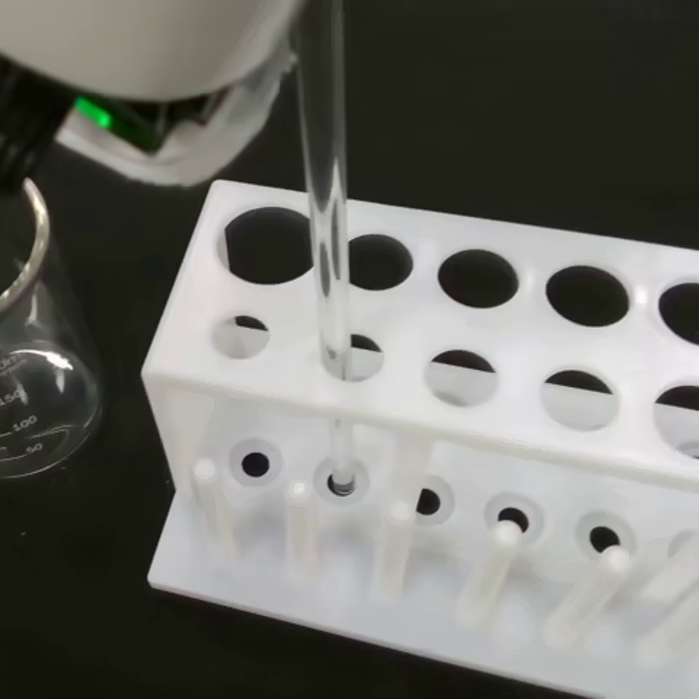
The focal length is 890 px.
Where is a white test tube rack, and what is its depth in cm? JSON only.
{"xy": [453, 424], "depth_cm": 22.0}
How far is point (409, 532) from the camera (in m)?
0.25
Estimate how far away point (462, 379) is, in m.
0.32
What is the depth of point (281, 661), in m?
0.28
